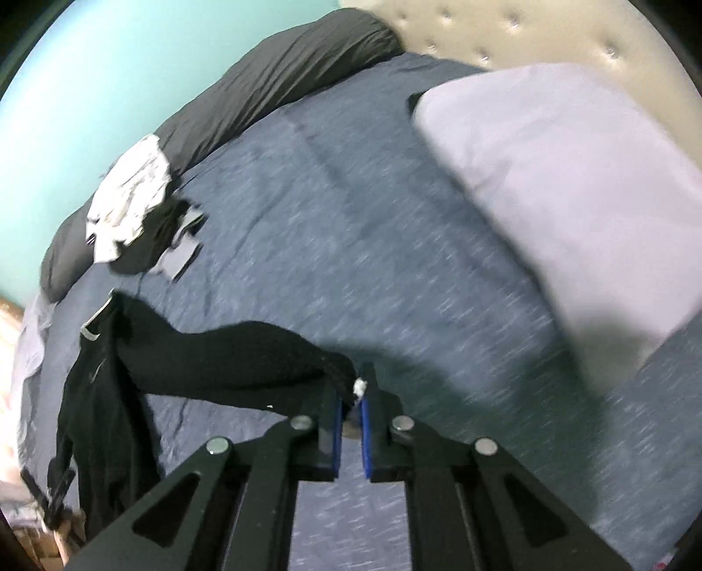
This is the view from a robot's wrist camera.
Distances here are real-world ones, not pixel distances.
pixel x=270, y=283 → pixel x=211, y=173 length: 48.2 centimeters
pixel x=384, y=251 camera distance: 25.1 centimeters
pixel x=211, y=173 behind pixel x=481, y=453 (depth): 50.1 centimeters
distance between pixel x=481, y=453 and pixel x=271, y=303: 25.3 centimeters
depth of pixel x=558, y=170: 10.4 centimeters
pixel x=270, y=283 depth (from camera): 29.6 centimeters
